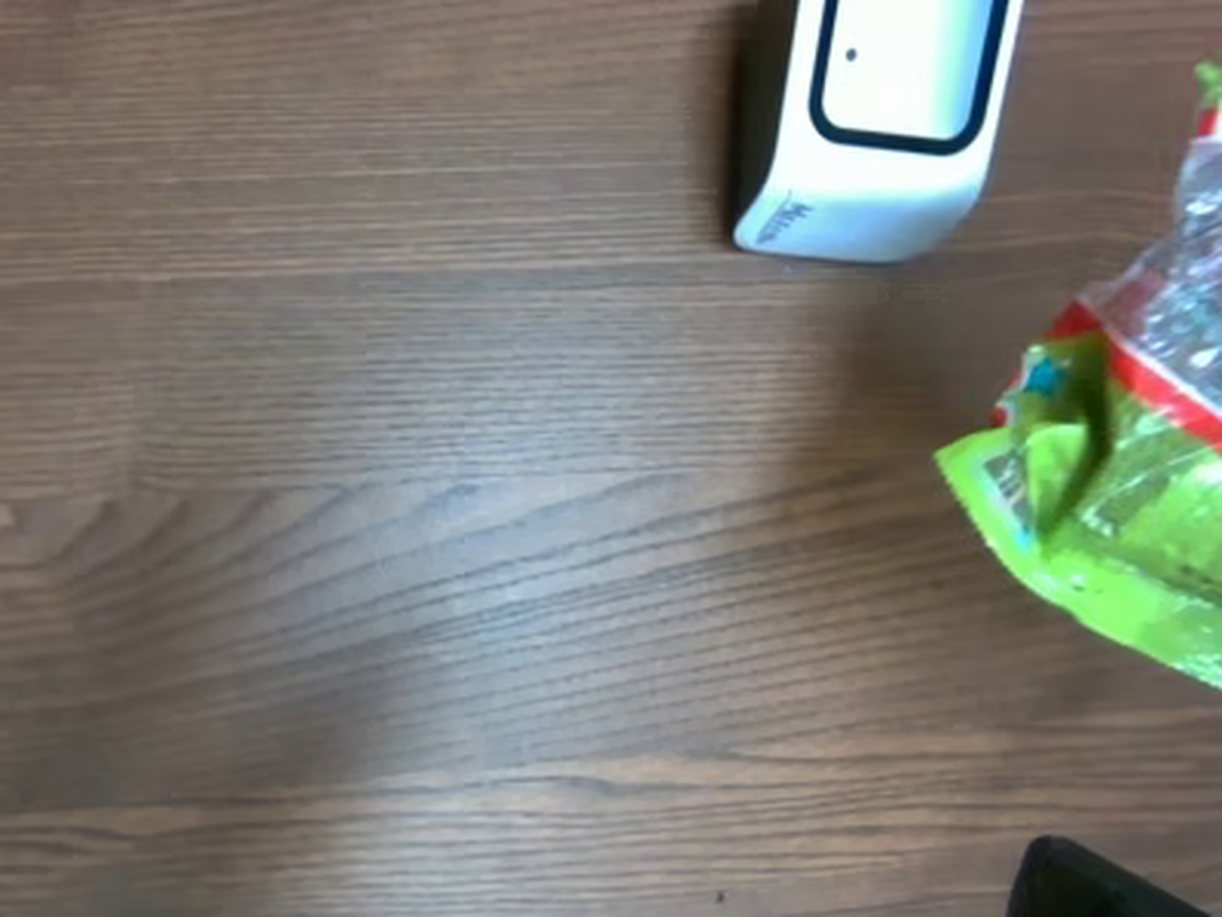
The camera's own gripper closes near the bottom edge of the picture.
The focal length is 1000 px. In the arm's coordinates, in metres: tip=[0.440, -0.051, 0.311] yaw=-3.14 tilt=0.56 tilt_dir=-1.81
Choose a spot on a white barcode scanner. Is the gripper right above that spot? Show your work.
White barcode scanner: pixel (875, 68)
Going straight down, the gripper lands at: (352, 684)
Gap right in the picture ~ 0.189 m
Gap up in the picture ~ 0.239 m
Picture right, in the arm's axes = (cos(yaw), sin(yaw)) = (cos(-3.14), sin(-3.14)) = (-1.000, -0.002)
Picture up, in the arm's axes = (-sin(yaw), cos(yaw)) = (0.002, -1.000)
Move = gap right * picture right + gap up * picture up = 0.189 * (-1.000, -0.002) + 0.239 * (0.002, -1.000) = (-0.189, -0.239) m
Goal = tip + move = (0.440, -0.051) + (-0.189, -0.239) = (0.251, -0.290) m
Distance to move = sqrt((-0.189)**2 + (-0.239)**2) = 0.305 m
Lined up (within 0.02 m)? 0.305 >= 0.02, so no
